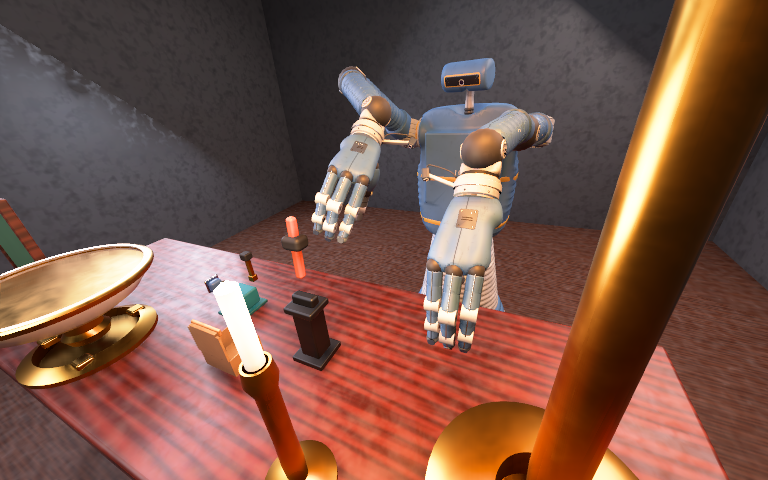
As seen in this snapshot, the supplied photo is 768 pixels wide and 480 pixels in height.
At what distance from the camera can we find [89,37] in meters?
2.18

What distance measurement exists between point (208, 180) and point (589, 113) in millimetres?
3881

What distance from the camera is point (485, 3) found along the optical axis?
2602mm

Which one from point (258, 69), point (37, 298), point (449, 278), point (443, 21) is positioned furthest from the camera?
point (258, 69)

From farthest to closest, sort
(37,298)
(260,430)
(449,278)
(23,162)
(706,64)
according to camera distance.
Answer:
(23,162)
(37,298)
(260,430)
(449,278)
(706,64)

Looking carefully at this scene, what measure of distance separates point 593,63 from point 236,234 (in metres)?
4.05

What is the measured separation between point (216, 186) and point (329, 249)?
151.3 centimetres

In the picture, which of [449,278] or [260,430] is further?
[260,430]

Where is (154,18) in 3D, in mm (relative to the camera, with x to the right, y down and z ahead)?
(-2017, -1947, 2529)

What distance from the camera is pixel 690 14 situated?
12.6cm

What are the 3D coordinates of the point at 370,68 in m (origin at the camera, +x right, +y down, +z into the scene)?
(-0.153, -1.947, 3.267)

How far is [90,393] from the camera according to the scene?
764mm

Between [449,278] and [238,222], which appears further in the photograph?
[238,222]

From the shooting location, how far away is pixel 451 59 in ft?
9.52

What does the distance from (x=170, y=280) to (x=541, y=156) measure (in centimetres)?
322.1

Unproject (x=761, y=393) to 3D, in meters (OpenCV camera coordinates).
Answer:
(1.841, 0.749, 1.403)

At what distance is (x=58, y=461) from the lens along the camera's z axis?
134.4cm

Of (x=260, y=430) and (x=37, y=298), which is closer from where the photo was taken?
(x=260, y=430)

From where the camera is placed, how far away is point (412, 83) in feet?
10.34

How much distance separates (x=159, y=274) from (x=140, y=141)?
78.63 inches

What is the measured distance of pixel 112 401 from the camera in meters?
0.74

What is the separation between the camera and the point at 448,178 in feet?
4.49

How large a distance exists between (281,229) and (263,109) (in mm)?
1567
